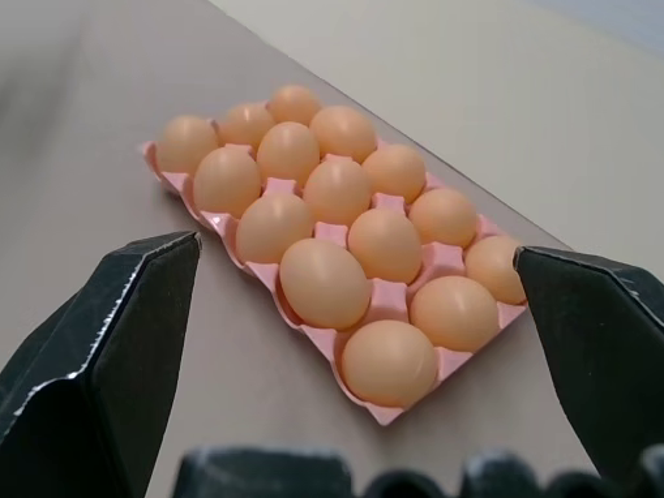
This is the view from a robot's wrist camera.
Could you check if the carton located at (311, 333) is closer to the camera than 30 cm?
yes

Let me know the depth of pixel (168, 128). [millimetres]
330 mm

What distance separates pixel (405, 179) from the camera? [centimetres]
30.8 cm

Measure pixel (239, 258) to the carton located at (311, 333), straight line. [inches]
2.4 in

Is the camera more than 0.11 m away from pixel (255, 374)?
yes

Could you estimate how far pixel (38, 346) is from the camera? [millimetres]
60 mm

